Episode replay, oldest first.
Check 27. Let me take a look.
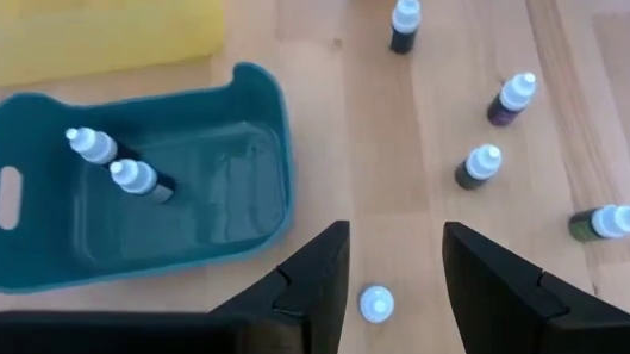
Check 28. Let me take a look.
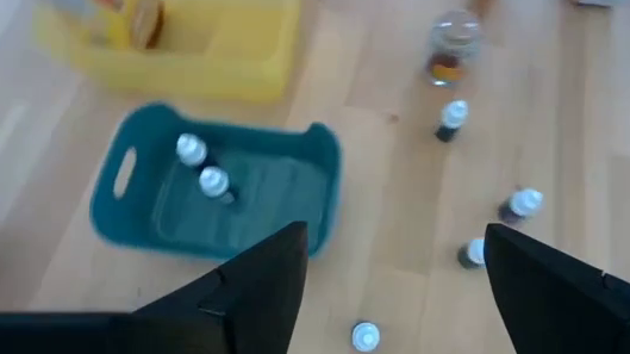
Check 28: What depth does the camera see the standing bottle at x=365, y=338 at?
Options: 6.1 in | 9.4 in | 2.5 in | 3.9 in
9.4 in

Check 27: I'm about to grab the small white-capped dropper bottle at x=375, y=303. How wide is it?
0.7 in

